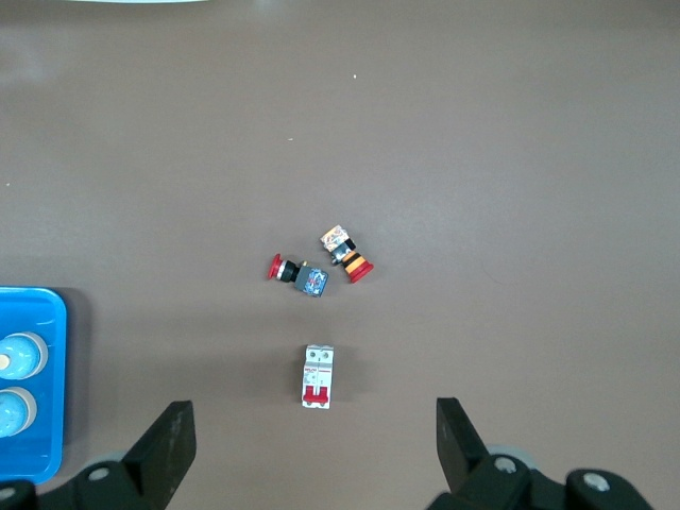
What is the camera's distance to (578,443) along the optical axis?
0.579 meters

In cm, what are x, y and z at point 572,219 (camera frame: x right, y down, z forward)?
(32.8, -5.3, 58.2)

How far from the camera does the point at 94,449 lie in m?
0.577

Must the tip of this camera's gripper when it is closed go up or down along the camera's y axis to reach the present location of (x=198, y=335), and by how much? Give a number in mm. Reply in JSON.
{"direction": "down", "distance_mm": 51}

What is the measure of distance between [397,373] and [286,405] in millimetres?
163

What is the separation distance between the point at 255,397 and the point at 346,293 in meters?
0.195

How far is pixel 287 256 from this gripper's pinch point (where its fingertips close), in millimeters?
425

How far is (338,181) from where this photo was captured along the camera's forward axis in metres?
0.582

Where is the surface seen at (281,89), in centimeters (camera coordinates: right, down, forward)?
(-8.7, -23.7, 58.3)

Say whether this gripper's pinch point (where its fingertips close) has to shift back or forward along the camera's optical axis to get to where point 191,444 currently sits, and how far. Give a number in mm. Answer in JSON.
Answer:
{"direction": "back", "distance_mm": 18}

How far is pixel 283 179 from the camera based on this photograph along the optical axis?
58.1 centimetres

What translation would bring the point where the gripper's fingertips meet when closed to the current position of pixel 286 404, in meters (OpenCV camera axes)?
(-0.068, 0.148, 0.414)

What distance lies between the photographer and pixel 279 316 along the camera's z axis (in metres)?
0.579

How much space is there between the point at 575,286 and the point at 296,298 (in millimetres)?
396

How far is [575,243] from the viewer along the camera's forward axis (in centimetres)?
58.2

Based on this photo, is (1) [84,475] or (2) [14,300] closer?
(1) [84,475]

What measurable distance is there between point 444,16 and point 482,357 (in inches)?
19.31

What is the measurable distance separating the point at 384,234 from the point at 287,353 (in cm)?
21.6

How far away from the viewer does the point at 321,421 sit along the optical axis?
578mm

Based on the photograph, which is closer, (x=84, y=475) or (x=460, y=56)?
(x=84, y=475)

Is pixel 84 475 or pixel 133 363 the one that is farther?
pixel 133 363

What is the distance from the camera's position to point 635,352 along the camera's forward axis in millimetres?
581

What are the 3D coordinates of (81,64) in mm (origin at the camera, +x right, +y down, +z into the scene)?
(-373, -275, 582)

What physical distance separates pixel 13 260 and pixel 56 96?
242 mm

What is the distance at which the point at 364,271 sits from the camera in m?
0.550
